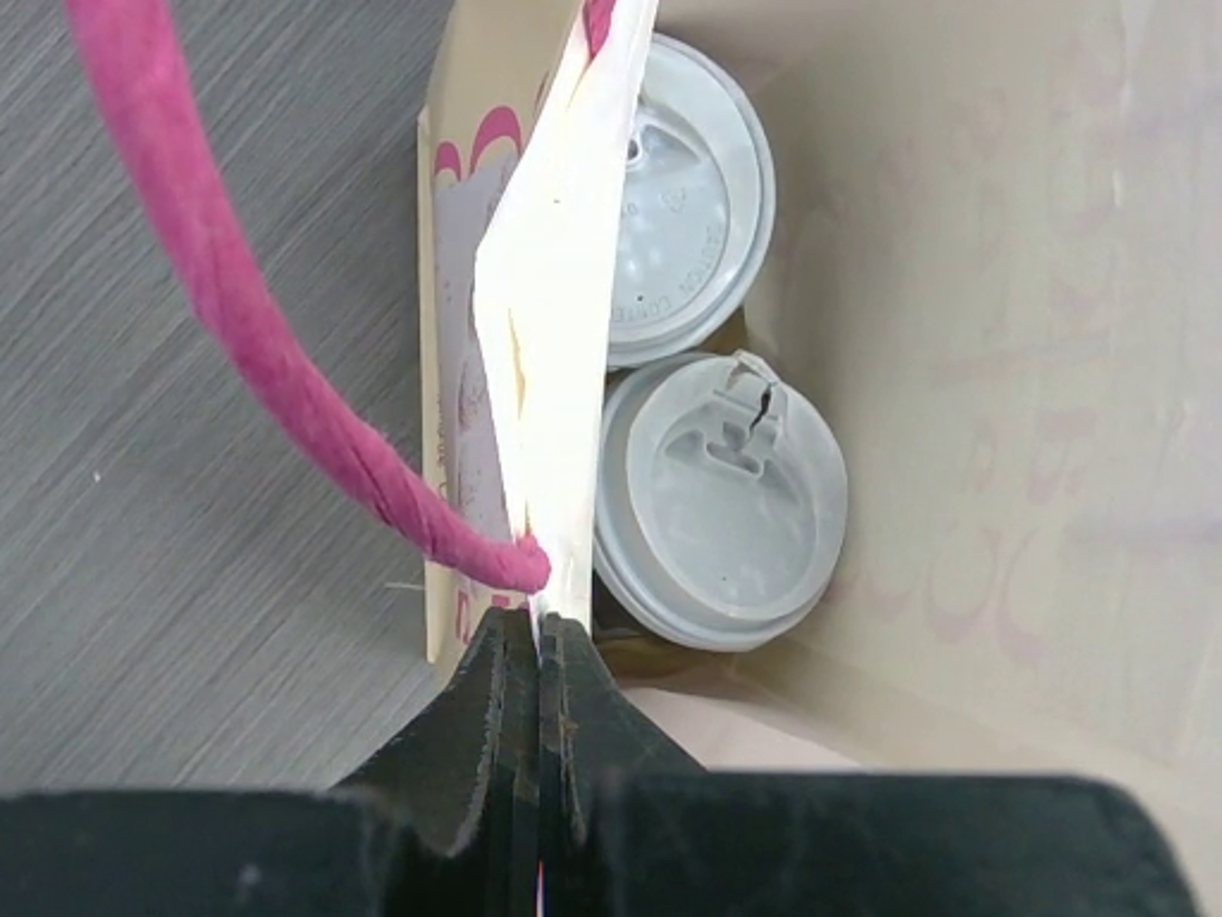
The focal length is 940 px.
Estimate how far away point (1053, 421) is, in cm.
20.1
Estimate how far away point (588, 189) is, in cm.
14.3
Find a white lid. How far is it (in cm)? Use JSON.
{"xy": [700, 192], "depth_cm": 25.0}
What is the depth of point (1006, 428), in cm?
21.8
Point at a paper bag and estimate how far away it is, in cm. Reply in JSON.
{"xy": [1034, 292], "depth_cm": 20.5}
